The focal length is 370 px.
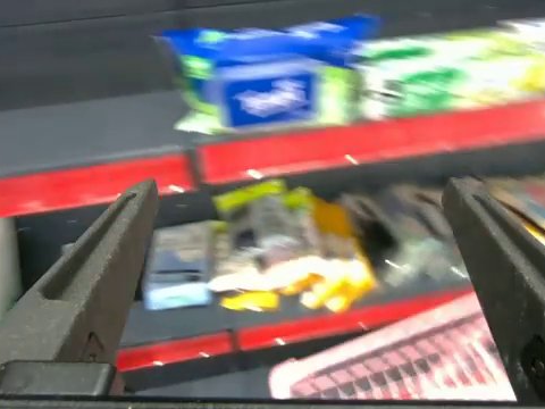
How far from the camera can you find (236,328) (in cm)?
68.3

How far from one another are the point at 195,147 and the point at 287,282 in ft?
1.265

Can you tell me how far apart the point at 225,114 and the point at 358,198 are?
1.845ft

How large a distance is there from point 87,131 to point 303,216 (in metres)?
0.463

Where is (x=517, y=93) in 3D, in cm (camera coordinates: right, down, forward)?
(28.6, -13.0, 43.4)

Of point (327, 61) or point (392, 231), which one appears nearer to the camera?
point (327, 61)

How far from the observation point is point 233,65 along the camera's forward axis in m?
0.341

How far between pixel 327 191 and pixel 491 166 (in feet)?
1.429

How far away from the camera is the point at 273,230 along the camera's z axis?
72.0 cm

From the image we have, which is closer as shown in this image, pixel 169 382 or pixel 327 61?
pixel 327 61

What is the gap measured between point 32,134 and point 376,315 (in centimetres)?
62.7

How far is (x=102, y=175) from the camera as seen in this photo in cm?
39.2

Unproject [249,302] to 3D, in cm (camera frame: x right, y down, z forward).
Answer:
(-4.4, 18.7, 71.2)

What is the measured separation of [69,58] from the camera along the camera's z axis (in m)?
0.584

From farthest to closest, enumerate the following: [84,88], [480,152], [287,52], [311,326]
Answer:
[480,152], [311,326], [84,88], [287,52]

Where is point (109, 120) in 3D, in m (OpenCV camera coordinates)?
(-0.195, -0.100, 0.444)

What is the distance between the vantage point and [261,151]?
402 millimetres

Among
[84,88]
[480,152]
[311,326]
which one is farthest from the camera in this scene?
[480,152]

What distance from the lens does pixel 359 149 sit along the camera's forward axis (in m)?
0.418

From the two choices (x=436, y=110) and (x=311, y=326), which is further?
(x=311, y=326)

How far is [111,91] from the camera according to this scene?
0.502 metres

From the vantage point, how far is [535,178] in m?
0.962

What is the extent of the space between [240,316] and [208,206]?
28.4 centimetres
